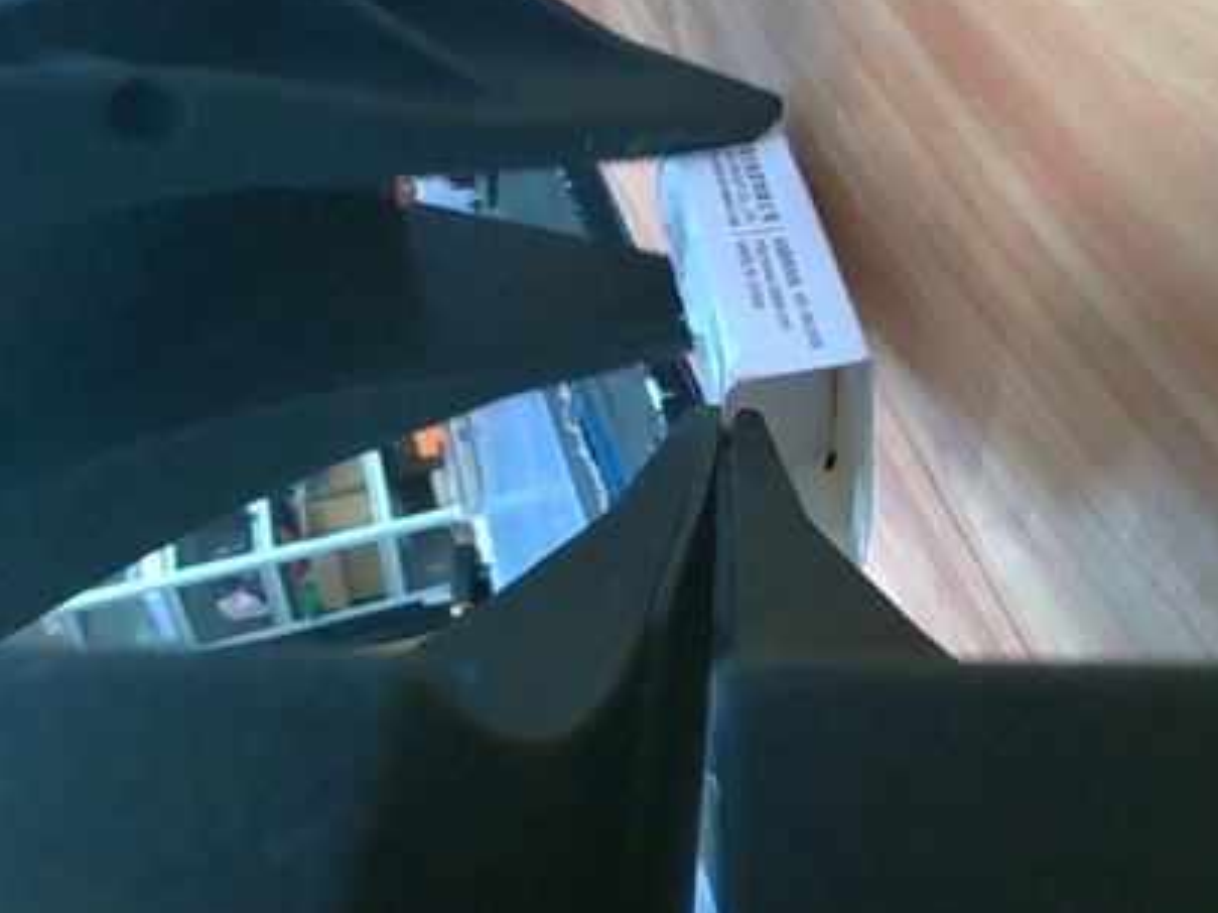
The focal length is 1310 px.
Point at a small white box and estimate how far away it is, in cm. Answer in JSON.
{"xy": [766, 300], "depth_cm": 15.5}
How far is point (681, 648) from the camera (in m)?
0.081
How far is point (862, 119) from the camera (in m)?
0.169
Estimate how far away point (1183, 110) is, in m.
0.107
